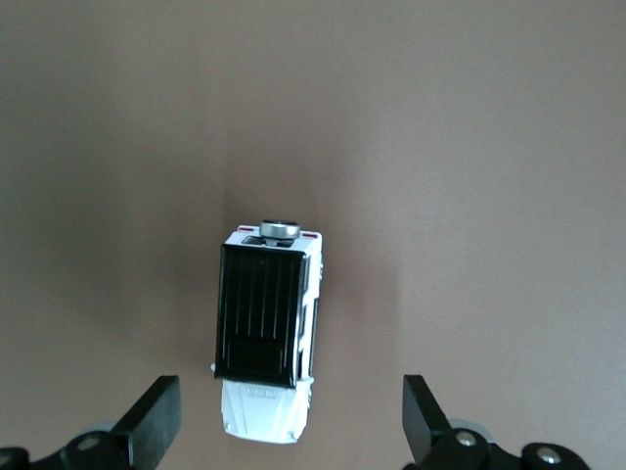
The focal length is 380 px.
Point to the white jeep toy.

(262, 393)

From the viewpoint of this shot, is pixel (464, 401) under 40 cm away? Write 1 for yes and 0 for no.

1

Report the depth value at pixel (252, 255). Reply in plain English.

Estimated at 17.6 cm.

